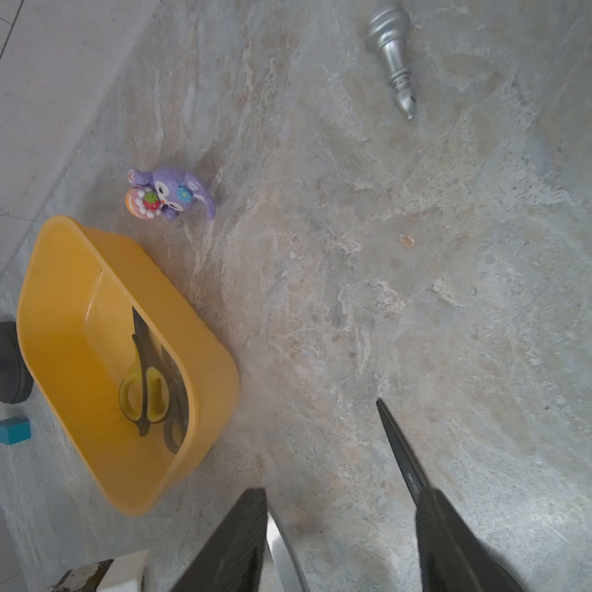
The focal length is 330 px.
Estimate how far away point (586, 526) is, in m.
0.199
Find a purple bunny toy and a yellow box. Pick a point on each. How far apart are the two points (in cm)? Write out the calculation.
Purple bunny toy: at (178, 186), depth ≈ 28.3 cm
Yellow box: at (73, 346), depth ≈ 37.5 cm
Gap in the image plane ≈ 21.3 cm
Depth gap = 37.5 − 28.3 = 9.2 cm
Distance = √(gap in the image plane² + depth gap²) = √(21.3² + 9.2²) = 23.2 cm
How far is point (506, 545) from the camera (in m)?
0.219
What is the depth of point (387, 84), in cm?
22.9
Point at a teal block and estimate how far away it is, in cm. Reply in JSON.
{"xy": [11, 430], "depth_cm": 48.8}
